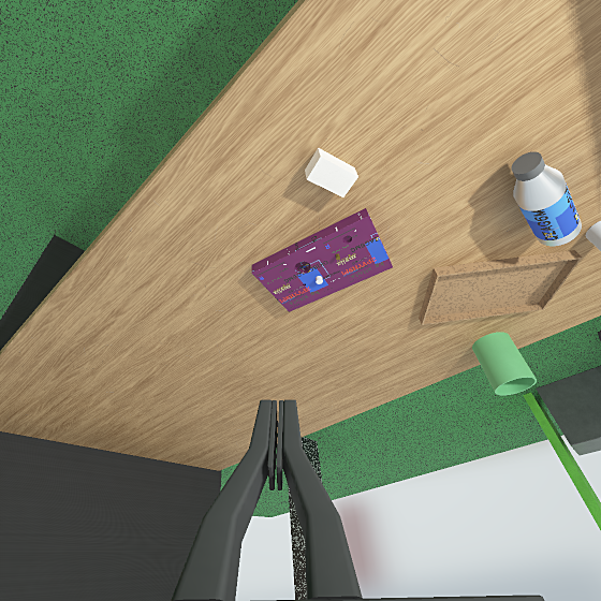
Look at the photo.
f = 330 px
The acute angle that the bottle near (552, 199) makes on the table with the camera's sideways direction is 45°.
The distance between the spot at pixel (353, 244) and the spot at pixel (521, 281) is 33 centimetres.
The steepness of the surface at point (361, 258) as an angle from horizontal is 0°.
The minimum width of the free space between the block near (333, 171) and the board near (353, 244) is 4 centimetres.
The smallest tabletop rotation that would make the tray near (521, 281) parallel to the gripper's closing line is 5°.
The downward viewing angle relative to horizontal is 41°.
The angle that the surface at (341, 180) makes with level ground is 0°.
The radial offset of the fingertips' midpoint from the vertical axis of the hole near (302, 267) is 20 centimetres.
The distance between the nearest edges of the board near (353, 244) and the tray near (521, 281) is 8 centimetres.
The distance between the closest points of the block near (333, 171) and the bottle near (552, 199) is 18 centimetres.
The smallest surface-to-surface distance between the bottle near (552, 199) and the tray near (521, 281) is 5 centimetres.
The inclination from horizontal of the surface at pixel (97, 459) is 90°.
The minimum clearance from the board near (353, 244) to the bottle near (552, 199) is 17 centimetres.
